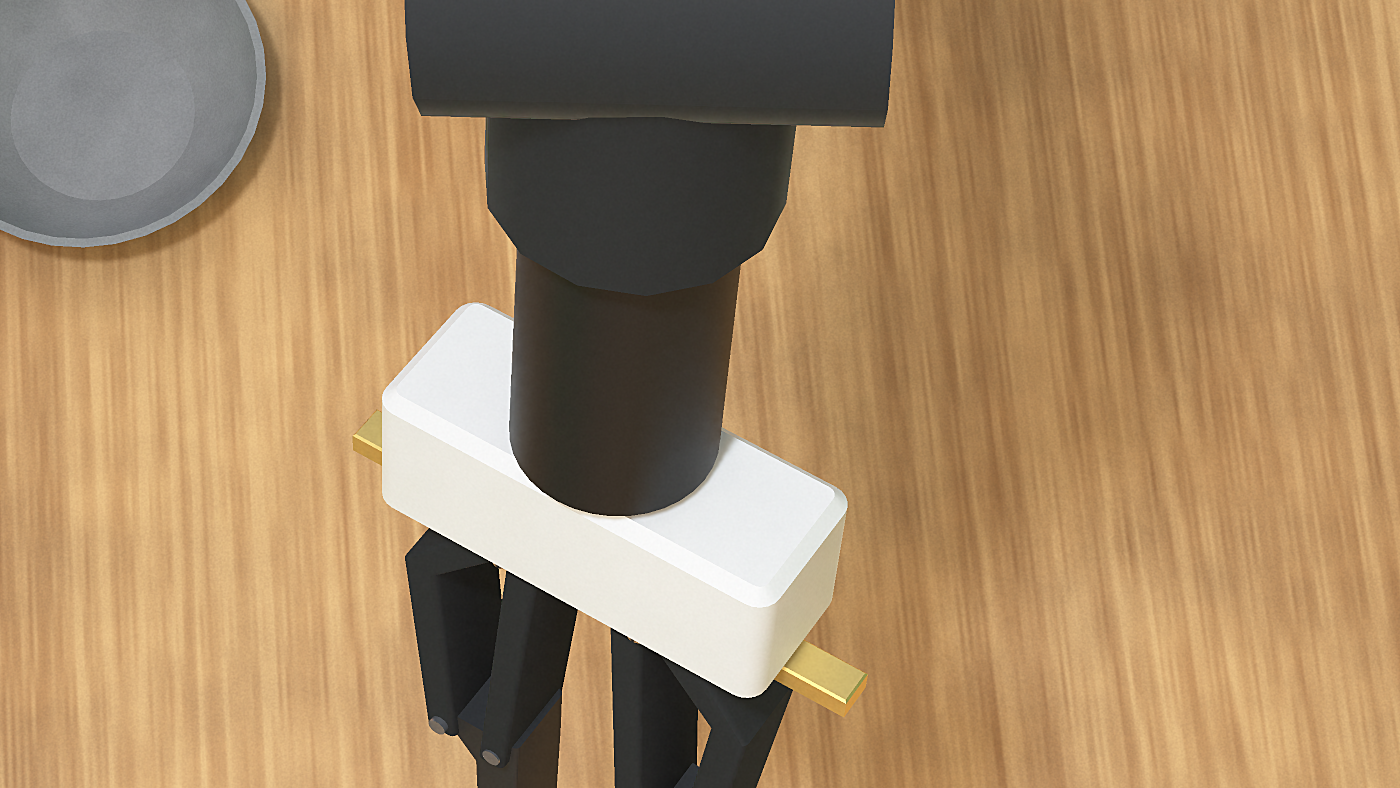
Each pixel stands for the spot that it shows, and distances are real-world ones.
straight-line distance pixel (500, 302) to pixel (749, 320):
8.3cm
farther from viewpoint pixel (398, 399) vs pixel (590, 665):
pixel (590, 665)
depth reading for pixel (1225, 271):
117.1cm
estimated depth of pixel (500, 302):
116.9cm
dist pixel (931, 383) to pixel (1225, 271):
10.6cm
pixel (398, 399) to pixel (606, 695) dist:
41.3cm
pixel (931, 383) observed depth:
115.9cm
